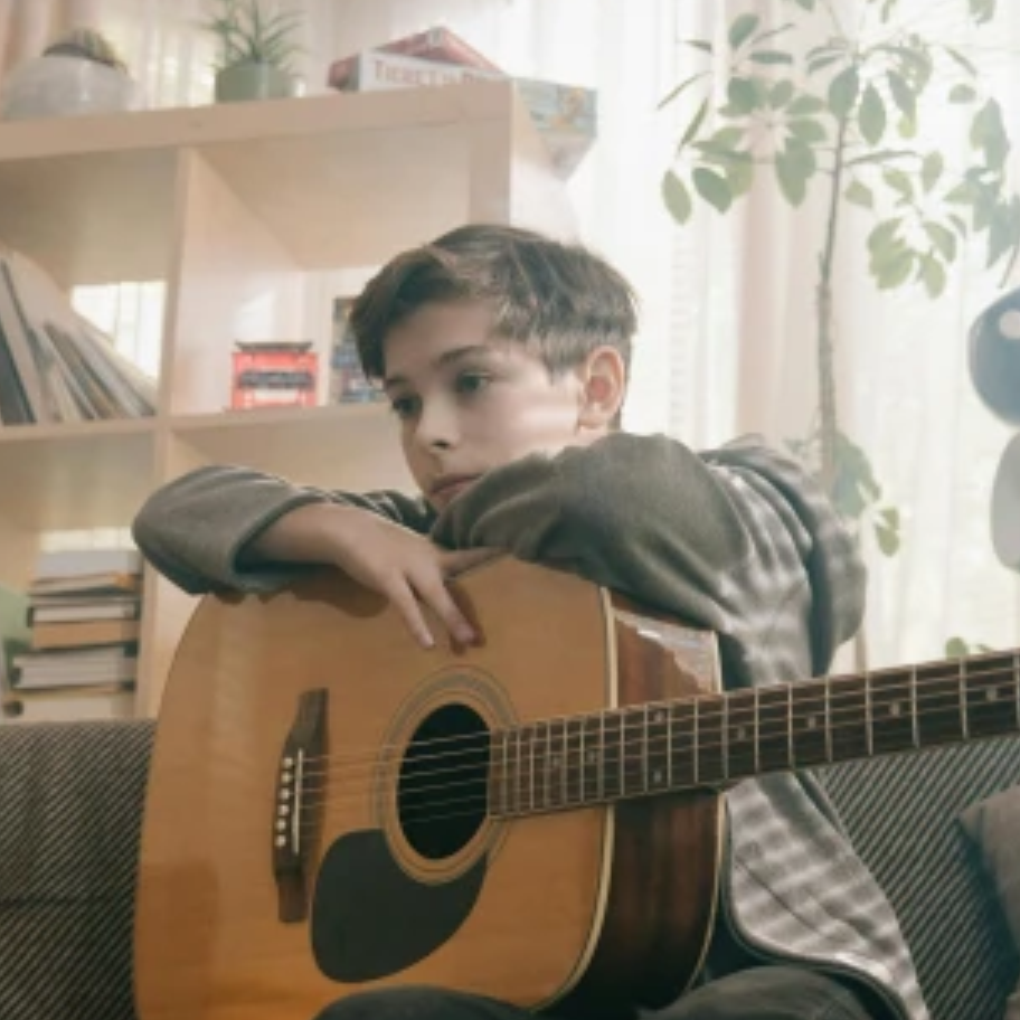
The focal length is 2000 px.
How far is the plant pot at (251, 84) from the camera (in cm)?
275.1
